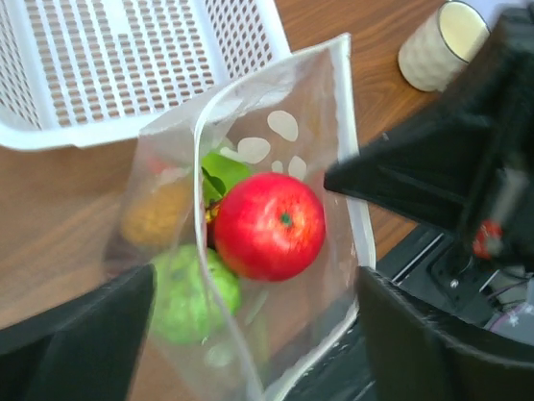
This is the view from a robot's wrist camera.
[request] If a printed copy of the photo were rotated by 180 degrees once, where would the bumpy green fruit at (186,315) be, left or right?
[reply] right
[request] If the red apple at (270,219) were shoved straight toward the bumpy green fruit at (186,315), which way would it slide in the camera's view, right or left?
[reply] left
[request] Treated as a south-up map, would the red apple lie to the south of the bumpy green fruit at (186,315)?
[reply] yes
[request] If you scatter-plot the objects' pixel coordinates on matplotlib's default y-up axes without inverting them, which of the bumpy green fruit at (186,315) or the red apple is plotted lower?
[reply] the red apple
